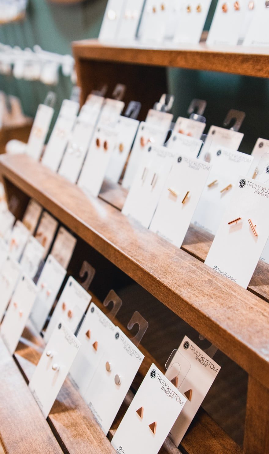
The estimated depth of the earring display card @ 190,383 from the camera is 0.536 m.
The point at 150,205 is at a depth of 0.608 m.
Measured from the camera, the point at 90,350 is 0.611 m away.
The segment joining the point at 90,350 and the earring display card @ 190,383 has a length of 0.121 m.
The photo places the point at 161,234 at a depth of 0.591 m.
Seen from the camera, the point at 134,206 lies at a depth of 0.629 m.
